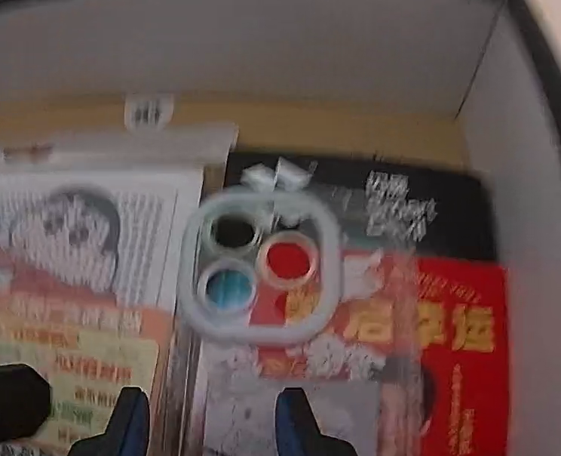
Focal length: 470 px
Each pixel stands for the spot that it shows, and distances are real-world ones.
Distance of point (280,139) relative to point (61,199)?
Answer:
~9.5 centimeters.
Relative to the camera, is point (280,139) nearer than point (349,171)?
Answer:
No.
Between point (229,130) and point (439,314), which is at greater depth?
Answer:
Point (229,130).
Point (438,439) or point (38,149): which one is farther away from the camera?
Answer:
Point (38,149).
